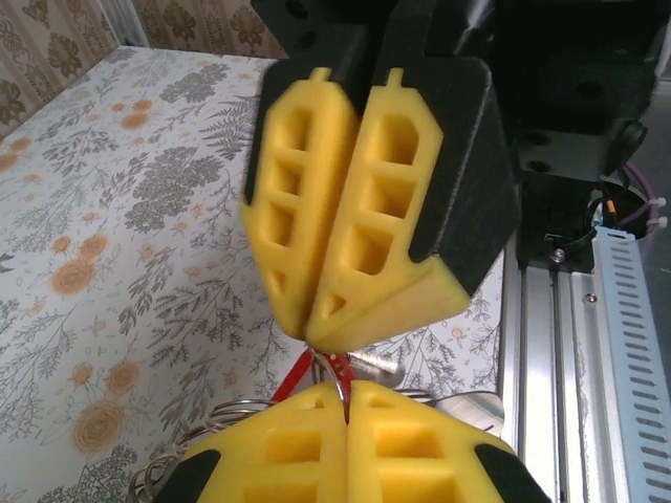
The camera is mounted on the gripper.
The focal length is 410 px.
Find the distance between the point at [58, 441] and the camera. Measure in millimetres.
327
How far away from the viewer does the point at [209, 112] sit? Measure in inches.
24.0
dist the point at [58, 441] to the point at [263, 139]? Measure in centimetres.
35.4
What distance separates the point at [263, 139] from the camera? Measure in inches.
4.1
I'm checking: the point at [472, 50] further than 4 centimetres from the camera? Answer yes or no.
yes
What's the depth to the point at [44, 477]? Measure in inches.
12.3
